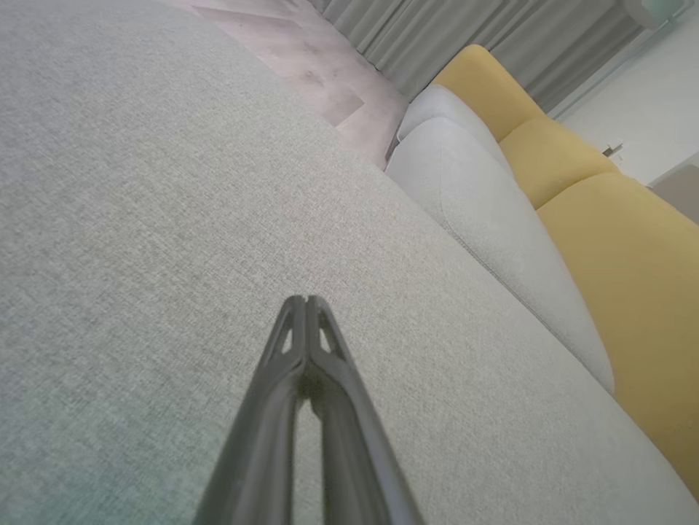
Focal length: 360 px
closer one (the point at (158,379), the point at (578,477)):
the point at (158,379)
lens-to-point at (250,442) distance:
2.3 inches
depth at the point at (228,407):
5.2 inches
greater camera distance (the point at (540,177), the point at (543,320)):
the point at (540,177)
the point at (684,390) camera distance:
28.4 inches
